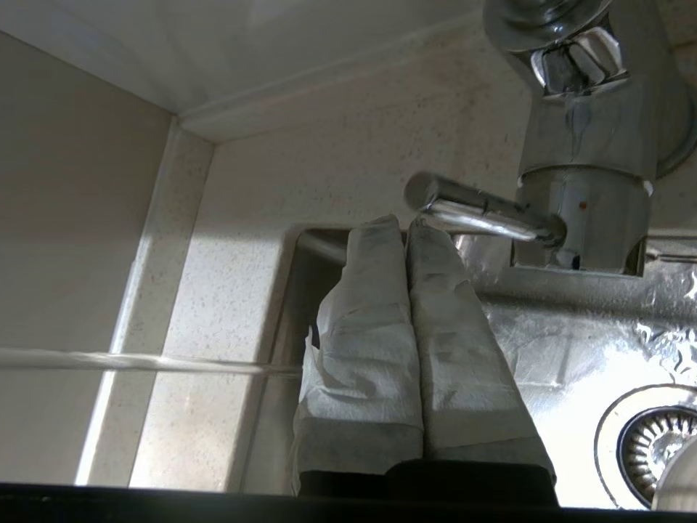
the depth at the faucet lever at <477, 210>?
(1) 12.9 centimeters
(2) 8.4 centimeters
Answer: 1
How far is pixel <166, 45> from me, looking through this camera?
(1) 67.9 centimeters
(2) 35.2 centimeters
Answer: 2
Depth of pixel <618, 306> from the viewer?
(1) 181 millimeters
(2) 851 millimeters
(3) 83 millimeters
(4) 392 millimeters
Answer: 4
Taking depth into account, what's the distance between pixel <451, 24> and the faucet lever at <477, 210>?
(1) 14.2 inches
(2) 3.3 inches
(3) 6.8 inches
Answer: 3
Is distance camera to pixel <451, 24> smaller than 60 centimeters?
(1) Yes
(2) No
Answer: 1
